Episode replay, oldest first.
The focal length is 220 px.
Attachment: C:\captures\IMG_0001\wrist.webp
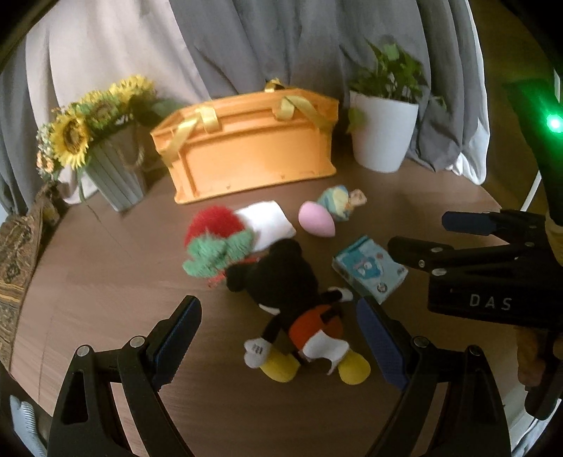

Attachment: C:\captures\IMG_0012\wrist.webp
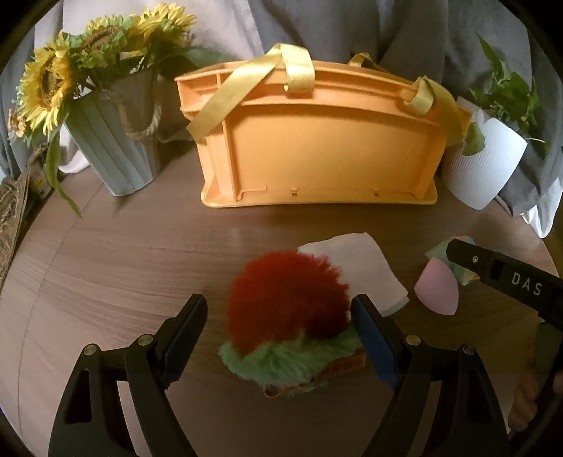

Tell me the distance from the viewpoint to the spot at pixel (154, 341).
0.068 m from the camera.
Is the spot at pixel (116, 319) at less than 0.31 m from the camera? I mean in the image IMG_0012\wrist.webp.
yes
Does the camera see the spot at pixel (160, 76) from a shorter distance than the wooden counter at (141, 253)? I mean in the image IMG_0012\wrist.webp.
no
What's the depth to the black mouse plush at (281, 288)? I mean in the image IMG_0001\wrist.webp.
The depth is 0.179 m.
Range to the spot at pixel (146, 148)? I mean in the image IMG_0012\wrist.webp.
Around 0.233 m.
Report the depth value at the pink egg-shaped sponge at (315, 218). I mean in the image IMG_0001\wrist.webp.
Maybe 0.264 m.
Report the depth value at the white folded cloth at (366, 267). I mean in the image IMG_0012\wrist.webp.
The white folded cloth at (366, 267) sits about 0.174 m away.
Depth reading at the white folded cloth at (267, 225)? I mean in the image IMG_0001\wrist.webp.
Close to 0.292 m.
